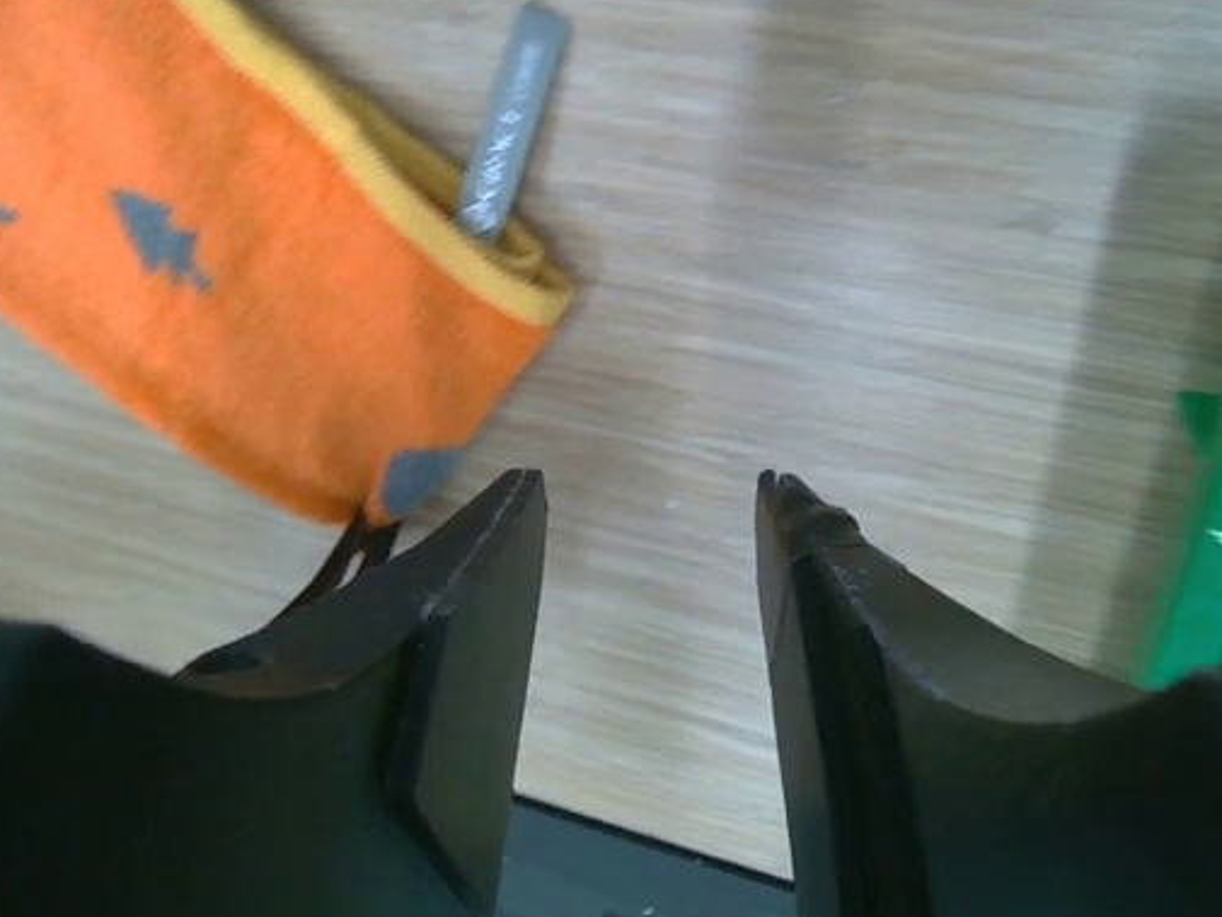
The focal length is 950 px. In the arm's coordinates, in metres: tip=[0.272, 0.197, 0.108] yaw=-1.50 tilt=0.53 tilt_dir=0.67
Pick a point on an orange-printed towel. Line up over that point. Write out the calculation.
Orange-printed towel: pixel (194, 216)
Where the gripper would land: (776, 284)
Error right in the picture ~ -0.159 m
Error up in the picture ~ 0.006 m
Picture right, in the arm's axes = (cos(yaw), sin(yaw)) = (cos(-1.50), sin(-1.50)) = (0.071, -0.997)
Picture up, in the arm's axes = (-sin(yaw), cos(yaw)) = (0.997, 0.071)
Move = error right * picture right + error up * picture up = -0.159 * (0.071, -0.997) + 0.006 * (0.997, 0.071) = (-0.005, 0.159) m
Goal = tip + move = (0.272, 0.197) + (-0.005, 0.159) = (0.267, 0.356) m
Distance to move = sqrt((-0.005)**2 + 0.159**2) = 0.159 m
Lined up before the move (within 0.02 m)? 0.159 >= 0.02, so no
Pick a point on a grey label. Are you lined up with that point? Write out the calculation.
Grey label: pixel (540, 35)
Where the gripper would land: (776, 284)
Error right in the picture ~ -0.058 m
Error up in the picture ~ 0.056 m
Picture right, in the arm's axes = (cos(yaw), sin(yaw)) = (cos(-1.50), sin(-1.50)) = (0.071, -0.997)
Picture up, in the arm's axes = (-sin(yaw), cos(yaw)) = (0.997, 0.071)
Move = error right * picture right + error up * picture up = -0.058 * (0.071, -0.997) + 0.056 * (0.997, 0.071) = (0.052, 0.062) m
Goal = tip + move = (0.272, 0.197) + (0.052, 0.062) = (0.324, 0.259) m
Distance to move = sqrt(0.052**2 + 0.062**2) = 0.081 m
Lined up (within 0.02 m)? 0.081 >= 0.02, so no
